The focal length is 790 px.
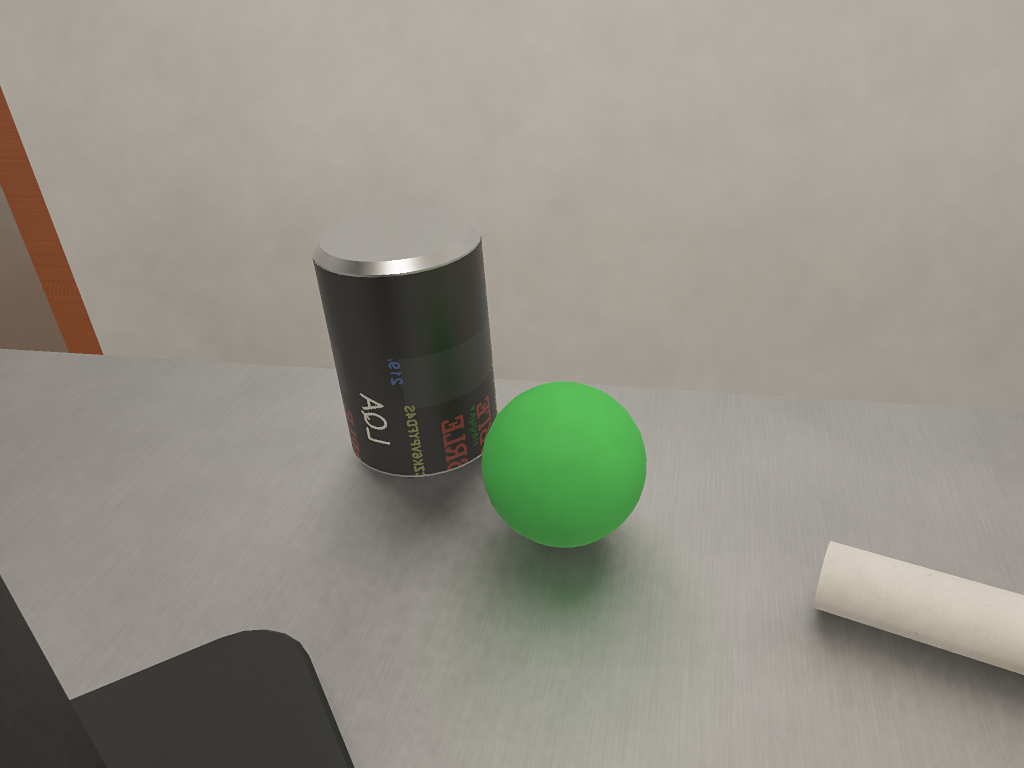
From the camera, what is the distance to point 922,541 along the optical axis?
318 mm

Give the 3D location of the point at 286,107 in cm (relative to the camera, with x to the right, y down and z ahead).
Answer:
(-15.8, -19.4, 55.8)

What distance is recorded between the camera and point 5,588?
15.5 cm

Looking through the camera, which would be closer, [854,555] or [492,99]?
[854,555]

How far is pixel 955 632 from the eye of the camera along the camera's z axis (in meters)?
0.26

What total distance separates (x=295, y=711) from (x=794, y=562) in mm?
193

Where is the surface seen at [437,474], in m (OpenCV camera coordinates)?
(-0.035, 0.042, 0.371)

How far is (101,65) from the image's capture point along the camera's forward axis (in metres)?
0.57

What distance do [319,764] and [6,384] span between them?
364 mm

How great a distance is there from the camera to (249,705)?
0.858 ft

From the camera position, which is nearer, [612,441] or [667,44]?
[612,441]

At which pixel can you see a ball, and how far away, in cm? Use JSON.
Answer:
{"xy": [564, 464], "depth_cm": 29.0}

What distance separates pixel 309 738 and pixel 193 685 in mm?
50

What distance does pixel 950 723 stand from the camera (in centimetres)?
25.0

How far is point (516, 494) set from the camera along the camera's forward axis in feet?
0.97

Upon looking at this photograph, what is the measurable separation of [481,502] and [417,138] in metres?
0.30

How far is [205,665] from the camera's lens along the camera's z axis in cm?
27.7

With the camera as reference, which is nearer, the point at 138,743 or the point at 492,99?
the point at 138,743
